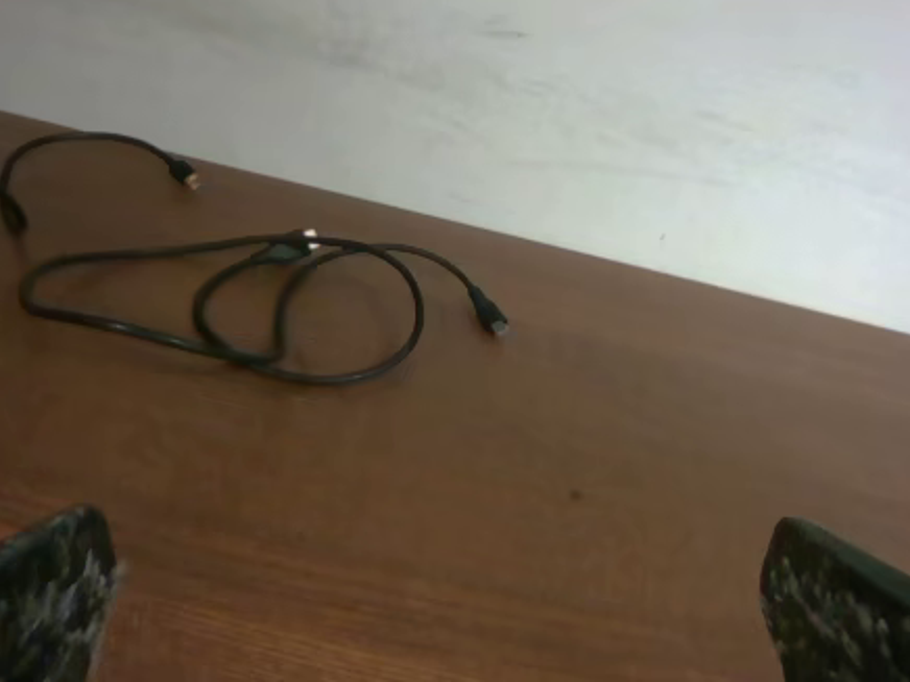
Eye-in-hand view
1. What is the projected distance from the fingertips to the small plug at <489, 315> along the approach direction?
[1] 23.8 cm
[2] 36.1 cm
[3] 15.7 cm
[4] 54.6 cm
2
2. What's the sideways correction so the jaws line up with the small plug at <489, 315>?
[1] right 2.5 cm
[2] left 2.5 cm
1
